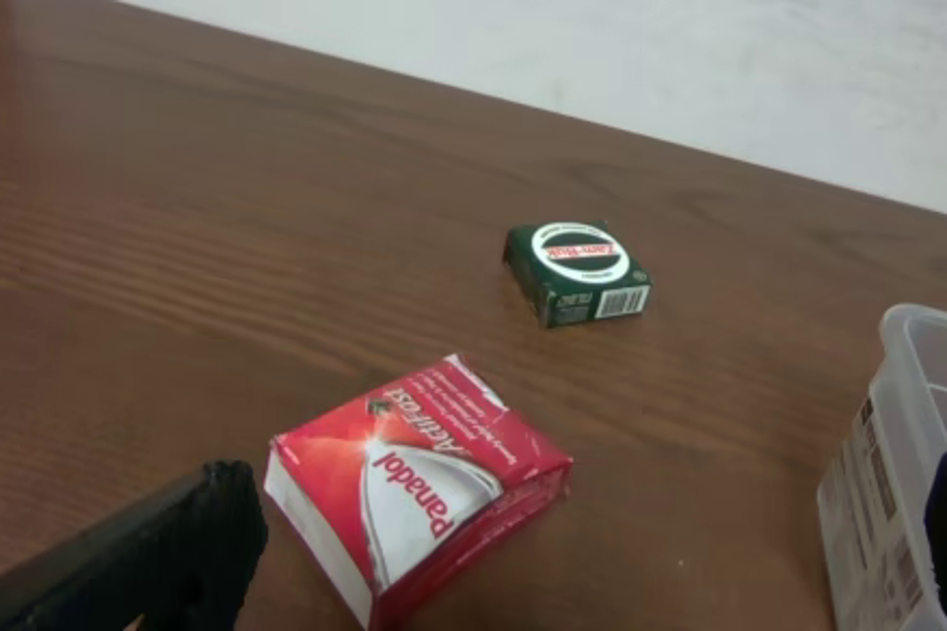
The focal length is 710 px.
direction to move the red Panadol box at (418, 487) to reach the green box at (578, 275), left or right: right
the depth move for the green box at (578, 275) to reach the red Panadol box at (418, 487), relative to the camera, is closer
